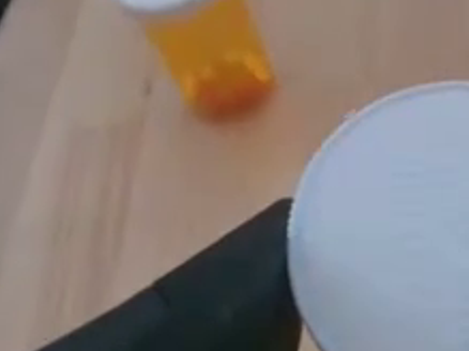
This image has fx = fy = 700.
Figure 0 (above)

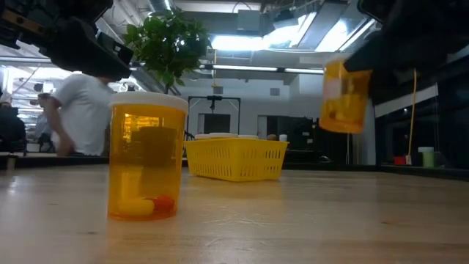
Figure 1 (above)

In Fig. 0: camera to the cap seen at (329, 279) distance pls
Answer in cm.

approximately 9.1 centimeters

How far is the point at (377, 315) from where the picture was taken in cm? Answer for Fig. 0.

approximately 8.8 centimeters

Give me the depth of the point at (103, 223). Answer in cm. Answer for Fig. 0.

approximately 28.5 centimeters

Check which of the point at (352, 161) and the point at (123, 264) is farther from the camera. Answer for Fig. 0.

the point at (123, 264)

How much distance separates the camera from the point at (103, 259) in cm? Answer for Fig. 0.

approximately 27.5 centimeters

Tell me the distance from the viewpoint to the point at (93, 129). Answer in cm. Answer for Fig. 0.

approximately 31.9 centimeters

